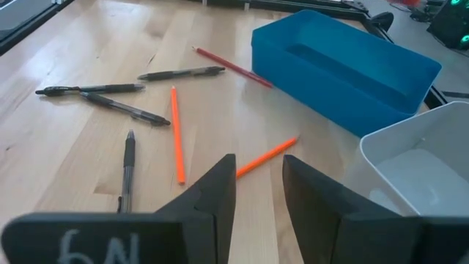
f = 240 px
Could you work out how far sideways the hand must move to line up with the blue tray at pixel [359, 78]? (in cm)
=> right: 22.5
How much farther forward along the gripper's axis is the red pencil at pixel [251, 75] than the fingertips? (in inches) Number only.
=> 12.5
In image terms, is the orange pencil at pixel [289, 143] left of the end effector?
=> Nope
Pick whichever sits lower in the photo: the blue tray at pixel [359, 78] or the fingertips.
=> The fingertips
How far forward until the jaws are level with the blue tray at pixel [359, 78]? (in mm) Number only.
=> 355
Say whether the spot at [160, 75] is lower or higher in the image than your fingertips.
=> Higher
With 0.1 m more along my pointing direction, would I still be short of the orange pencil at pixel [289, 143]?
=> Yep
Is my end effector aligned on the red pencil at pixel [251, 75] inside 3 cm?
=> Yep
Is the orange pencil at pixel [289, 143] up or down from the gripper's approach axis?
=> down
